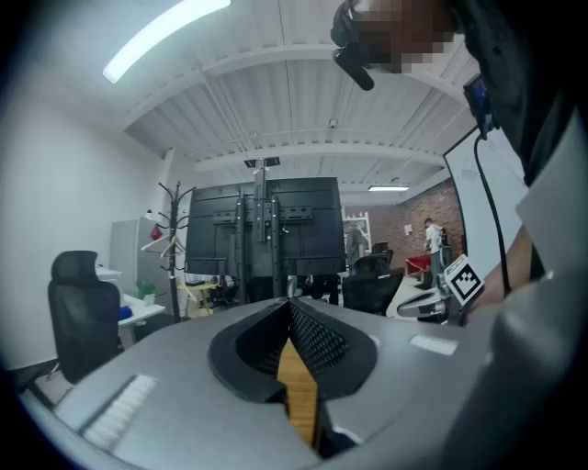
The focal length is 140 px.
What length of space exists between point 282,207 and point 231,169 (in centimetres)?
268.4

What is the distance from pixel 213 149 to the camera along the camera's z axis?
2281mm

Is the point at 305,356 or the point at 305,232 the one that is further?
the point at 305,232

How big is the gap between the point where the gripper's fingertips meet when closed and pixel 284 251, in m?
0.794

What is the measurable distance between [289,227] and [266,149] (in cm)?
219.4

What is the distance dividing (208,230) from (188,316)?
5.433 feet

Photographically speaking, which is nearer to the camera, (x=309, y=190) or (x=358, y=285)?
(x=358, y=285)

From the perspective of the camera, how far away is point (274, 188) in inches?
39.34

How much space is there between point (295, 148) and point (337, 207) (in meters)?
2.010

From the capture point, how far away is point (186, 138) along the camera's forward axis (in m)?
1.813

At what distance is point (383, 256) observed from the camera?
33.36 inches

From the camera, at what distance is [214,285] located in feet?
6.131

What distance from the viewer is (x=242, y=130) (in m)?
1.911

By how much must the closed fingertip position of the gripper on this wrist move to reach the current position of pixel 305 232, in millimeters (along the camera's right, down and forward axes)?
(81, -55, 806)

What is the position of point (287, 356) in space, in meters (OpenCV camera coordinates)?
(-0.019, 0.480, 0.431)

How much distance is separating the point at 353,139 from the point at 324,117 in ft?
2.720

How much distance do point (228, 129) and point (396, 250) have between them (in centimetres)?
522.9

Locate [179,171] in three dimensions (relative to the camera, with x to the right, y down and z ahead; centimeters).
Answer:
(-216.2, -119.1, 210.6)

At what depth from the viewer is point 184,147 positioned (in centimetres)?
202.1

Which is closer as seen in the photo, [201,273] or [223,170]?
[201,273]

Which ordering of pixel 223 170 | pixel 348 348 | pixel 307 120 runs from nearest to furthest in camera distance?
1. pixel 348 348
2. pixel 307 120
3. pixel 223 170

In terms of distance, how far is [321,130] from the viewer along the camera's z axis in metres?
2.044

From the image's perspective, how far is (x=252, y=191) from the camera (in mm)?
991

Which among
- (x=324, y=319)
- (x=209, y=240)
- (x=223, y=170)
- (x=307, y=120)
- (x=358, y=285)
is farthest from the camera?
(x=223, y=170)

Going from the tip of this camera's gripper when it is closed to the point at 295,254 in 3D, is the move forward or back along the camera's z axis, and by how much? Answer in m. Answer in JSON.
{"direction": "forward", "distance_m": 0.779}

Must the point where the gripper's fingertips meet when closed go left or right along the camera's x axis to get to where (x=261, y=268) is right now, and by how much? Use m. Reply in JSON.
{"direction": "left", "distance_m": 0.202}

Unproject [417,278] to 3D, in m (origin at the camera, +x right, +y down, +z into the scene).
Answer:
(3.475, 1.270, 2.961)
